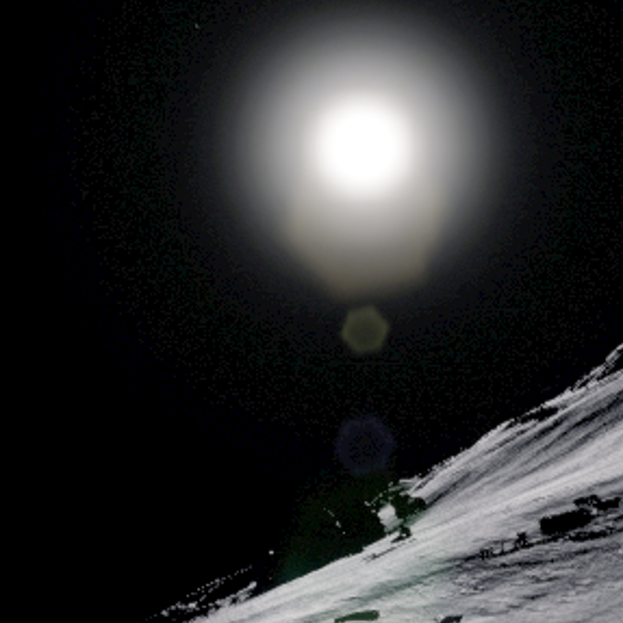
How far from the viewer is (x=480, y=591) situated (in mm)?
19618

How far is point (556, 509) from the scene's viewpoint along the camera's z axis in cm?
2831

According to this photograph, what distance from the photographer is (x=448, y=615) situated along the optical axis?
17.4 m

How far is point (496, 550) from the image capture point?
2504 cm

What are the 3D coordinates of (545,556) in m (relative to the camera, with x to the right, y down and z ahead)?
(7.66, 8.06, 21.26)

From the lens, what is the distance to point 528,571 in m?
20.1

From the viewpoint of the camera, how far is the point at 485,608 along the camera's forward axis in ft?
57.6

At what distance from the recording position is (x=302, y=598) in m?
31.1

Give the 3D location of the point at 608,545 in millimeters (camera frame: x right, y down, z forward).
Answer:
(9246, 7342, 20140)

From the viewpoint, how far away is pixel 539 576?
19215 mm

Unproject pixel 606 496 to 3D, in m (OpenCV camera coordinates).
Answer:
(12.37, 7.82, 27.35)

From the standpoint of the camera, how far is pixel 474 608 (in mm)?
17868
